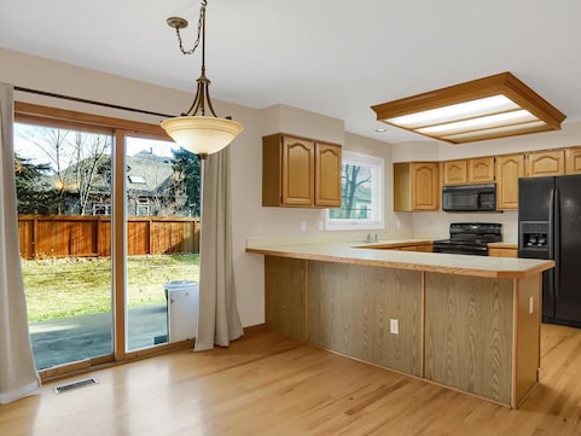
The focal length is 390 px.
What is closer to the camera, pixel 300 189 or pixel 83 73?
pixel 83 73

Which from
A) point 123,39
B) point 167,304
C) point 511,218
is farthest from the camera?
point 511,218

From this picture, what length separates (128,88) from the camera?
138 inches

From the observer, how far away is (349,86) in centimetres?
367

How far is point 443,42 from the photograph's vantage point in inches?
108

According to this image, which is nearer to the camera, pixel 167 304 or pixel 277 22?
pixel 277 22

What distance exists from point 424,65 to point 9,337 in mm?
3680

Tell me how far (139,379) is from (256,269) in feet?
5.59

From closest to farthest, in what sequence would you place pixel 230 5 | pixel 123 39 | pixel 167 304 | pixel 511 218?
pixel 230 5 → pixel 123 39 → pixel 167 304 → pixel 511 218

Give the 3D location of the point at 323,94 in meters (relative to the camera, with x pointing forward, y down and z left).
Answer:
(3.94, -1.23, -0.33)

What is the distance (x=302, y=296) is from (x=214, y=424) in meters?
1.81

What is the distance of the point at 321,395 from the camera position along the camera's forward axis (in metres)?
2.82

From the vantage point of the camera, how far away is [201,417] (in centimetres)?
251

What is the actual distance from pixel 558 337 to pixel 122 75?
5.00 metres

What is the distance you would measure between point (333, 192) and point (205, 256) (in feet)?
5.86

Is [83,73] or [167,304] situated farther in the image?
[167,304]

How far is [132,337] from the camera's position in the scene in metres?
3.64

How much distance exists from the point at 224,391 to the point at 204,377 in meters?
0.34

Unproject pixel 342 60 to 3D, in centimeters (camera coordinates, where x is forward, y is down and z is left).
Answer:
(309, -123, -41)

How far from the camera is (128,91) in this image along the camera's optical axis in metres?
3.51

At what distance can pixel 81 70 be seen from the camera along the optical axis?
3245 mm

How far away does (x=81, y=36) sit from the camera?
272 centimetres

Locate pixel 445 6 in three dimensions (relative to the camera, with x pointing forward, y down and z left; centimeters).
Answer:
(227, -122, -90)
